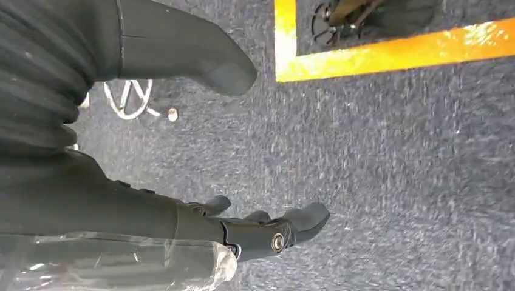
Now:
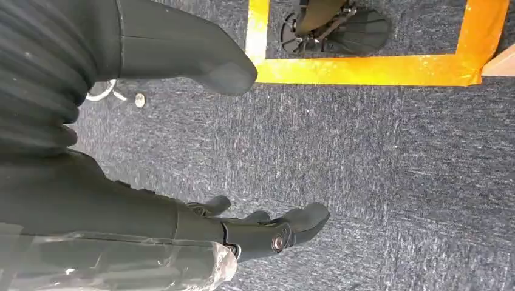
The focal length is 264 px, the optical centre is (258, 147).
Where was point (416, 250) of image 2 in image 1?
[500, 251]
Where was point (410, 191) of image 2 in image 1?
[482, 181]
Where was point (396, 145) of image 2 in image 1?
[459, 130]
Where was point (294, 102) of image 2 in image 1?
[332, 97]
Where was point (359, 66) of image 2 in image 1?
[403, 48]
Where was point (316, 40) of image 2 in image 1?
[352, 26]
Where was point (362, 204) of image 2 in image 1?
[423, 201]
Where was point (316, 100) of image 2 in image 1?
[357, 92]
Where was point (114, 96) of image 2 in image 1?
[148, 113]
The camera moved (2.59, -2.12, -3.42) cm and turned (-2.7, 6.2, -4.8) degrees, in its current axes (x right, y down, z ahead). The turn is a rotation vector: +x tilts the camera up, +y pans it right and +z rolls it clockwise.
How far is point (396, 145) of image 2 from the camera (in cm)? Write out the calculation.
Match in image 1: (459, 130)
Lens distortion: small
Without the rotation = (459, 130) rotated by (2.7, -6.2, 4.8) degrees = (419, 134)
Parallax in x = 419 - 396 = 23 px
Pixels from centre = 419 - 258 = 161 px
Depth = (focal length * move right - pixels from centre * move ahead) / parallax = (264 * 2.59 - 161 * (-3.42)) / 23 = (683.76 - (-550.62)) / 23 = 1234.38 / 23 = 53.7 cm
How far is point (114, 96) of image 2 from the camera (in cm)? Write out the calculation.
Match in image 1: (148, 113)
Lens distortion: small
Without the rotation = (148, 113) rotated by (2.7, -6.2, 4.8) degrees = (116, 87)
Parallax in y = 87 - 96 = -9 px, too small to triangulate
Estimated depth ~ 90.5 cm
